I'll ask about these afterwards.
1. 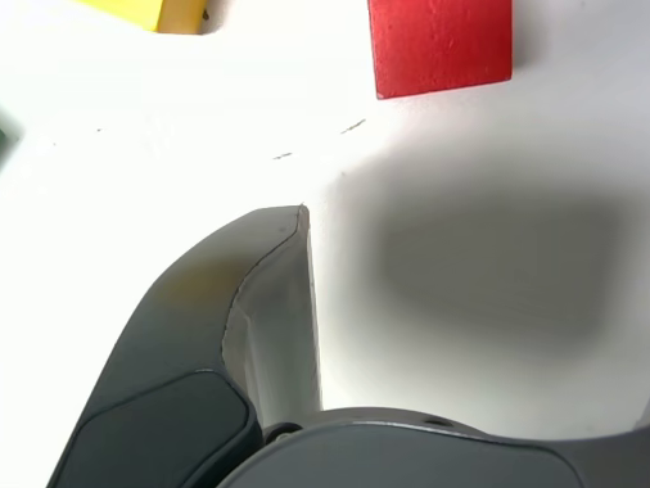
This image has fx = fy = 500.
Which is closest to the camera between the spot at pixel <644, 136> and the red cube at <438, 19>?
red cube at <438, 19>
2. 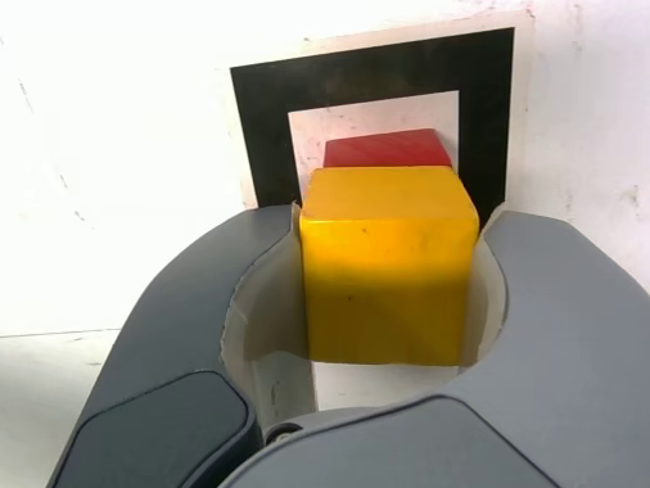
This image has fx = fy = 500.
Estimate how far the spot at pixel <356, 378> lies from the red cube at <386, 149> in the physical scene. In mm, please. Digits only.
112
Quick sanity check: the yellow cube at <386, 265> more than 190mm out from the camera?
nope
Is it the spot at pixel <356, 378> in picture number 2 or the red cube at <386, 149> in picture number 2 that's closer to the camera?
red cube at <386, 149> in picture number 2
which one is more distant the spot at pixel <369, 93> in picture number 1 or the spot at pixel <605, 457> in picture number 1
spot at pixel <369, 93> in picture number 1
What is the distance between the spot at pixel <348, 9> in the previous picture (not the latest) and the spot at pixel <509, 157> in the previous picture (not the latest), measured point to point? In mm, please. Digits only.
82
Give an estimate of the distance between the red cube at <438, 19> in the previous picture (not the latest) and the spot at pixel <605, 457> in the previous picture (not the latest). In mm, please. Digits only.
124
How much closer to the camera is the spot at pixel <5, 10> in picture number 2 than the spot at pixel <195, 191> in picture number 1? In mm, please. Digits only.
45
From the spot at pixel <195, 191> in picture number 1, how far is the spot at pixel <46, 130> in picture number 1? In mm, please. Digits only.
70
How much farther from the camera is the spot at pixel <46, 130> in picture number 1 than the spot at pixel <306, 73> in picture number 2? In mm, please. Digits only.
33
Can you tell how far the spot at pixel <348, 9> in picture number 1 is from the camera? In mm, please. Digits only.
184
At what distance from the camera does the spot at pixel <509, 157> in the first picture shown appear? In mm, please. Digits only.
197
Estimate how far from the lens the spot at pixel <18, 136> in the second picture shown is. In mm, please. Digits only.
191
